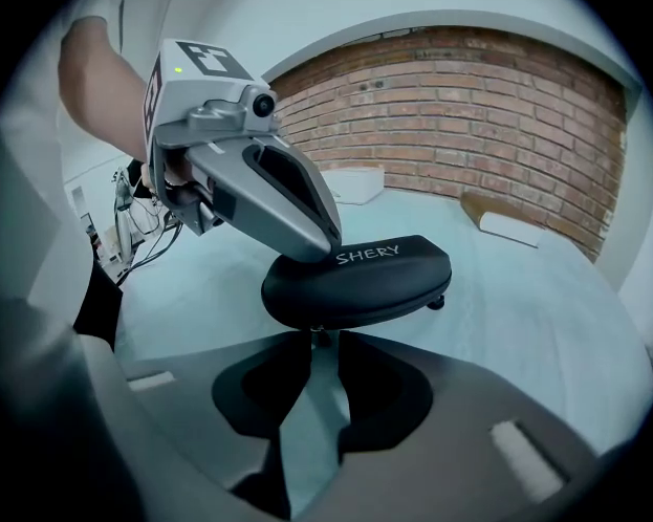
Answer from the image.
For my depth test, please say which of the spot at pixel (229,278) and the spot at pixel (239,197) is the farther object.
the spot at pixel (229,278)
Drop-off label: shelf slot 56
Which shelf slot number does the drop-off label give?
The label gives shelf slot 56.
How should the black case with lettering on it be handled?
Grip it gently but firmly around its sides so the shell isn't crushed and it doesn't slip.
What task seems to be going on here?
Handling a black case with grippers
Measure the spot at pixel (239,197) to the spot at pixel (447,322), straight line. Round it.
18 centimeters
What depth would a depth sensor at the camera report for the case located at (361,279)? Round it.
10 centimeters
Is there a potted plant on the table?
No, there is no potted plant on the table.
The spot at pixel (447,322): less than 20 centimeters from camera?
yep
